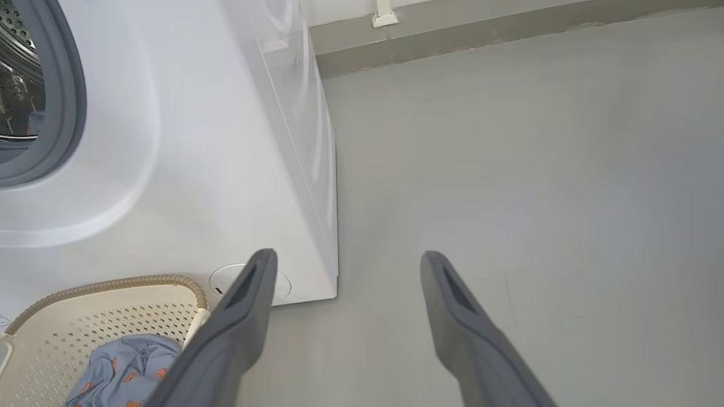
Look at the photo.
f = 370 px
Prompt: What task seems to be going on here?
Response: Laundry seems to be getting moved between a basket and a washing machine.

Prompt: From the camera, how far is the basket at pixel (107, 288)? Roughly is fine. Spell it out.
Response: Forty-five centimetres.

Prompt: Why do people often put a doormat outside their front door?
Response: It lets people wipe dirt off their shoes before they come inside.

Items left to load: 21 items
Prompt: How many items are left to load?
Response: There are 21 items left to load.

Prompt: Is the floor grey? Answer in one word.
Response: Yes

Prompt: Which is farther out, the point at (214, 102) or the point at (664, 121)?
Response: The point at (664, 121).

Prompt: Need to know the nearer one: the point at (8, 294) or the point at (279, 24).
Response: The point at (279, 24).

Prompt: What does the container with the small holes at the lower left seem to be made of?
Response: It seems to be made of plastic.

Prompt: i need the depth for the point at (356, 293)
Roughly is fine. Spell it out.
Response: Fifty-three centimetres.

